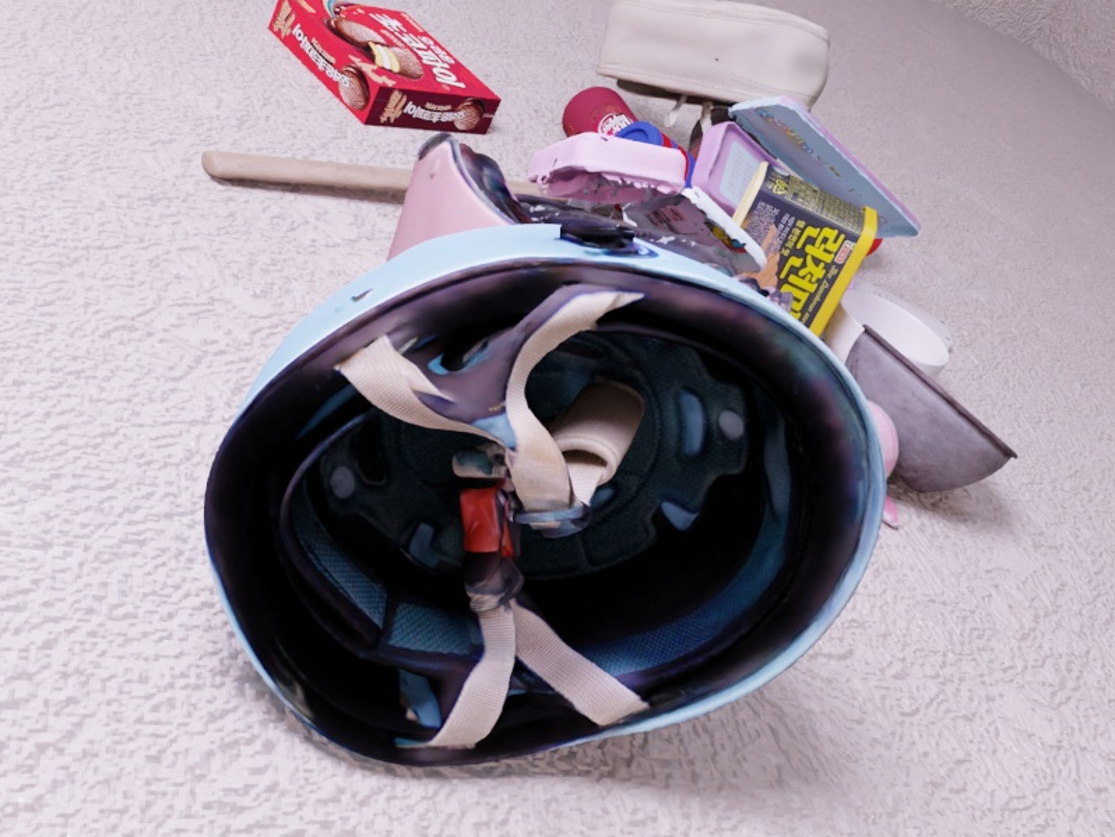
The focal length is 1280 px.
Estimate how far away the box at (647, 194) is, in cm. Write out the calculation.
Endpoints: (531, 159), (765, 255)
Real size ≈ 17.4 cm
Size in the image = sqrt((765 - 531)^2 + (255 - 159)^2) = 253 px
Distance = focal length * real size / size in the image = 1280 * 17.4 / 253 = 88.0 cm
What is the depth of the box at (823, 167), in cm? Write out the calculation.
Endpoints: (692, 184), (917, 220)
Real size ≈ 19.6 cm
Size in the image = sqrt((917 - 692)^2 + (220 - 184)^2) = 228 px
Distance = focal length * real size / size in the image = 1280 * 19.6 / 228 = 110.0 cm
